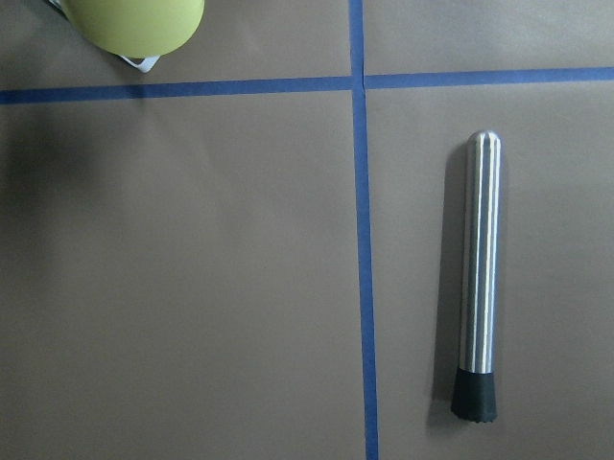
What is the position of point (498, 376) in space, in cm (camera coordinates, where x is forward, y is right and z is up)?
(34.5, 14.8, -11.1)

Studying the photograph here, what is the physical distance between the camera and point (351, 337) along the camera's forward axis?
339 mm

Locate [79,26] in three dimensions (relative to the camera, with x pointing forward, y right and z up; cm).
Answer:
(22.7, -11.6, 10.5)

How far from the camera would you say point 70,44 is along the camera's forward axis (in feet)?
1.042

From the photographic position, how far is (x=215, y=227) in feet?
1.084

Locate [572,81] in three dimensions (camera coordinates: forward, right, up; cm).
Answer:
(33.1, 19.7, 11.2)

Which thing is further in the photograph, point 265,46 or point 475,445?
point 475,445

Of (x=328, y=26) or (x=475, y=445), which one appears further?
(x=475, y=445)

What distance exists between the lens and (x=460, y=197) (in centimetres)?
33.4

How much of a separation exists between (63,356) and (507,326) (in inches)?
13.24

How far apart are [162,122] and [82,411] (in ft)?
0.741

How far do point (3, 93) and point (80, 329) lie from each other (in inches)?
7.07

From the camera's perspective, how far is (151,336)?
0.334 meters

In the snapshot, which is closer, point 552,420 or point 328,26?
point 328,26

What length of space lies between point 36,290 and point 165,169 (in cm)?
13.2

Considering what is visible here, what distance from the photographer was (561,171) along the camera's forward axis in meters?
0.335

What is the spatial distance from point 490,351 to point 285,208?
0.597ft

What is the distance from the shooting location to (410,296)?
1.110 feet

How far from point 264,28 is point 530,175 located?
0.737 feet

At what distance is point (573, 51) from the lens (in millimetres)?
329

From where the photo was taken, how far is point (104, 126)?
1.058 feet
